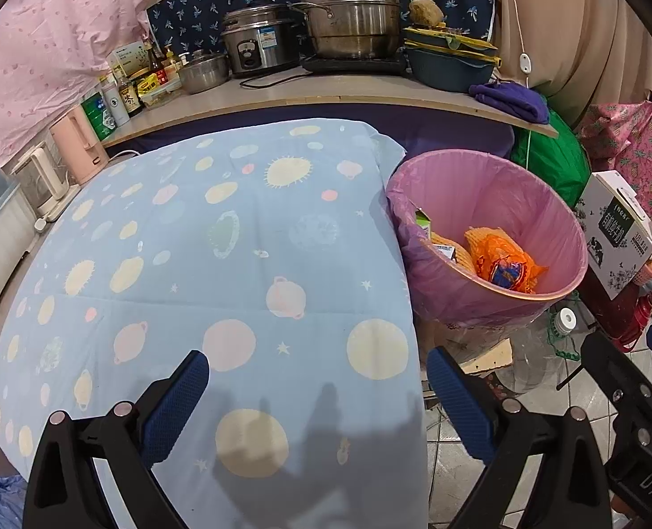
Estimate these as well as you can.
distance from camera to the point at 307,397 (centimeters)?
17.8 cm

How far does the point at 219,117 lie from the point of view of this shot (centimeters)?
54.4 cm

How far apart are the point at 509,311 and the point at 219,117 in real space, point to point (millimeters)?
661 mm

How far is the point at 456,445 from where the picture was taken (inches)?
26.6 in

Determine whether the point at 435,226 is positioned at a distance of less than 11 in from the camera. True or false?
False

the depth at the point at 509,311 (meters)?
0.198 m

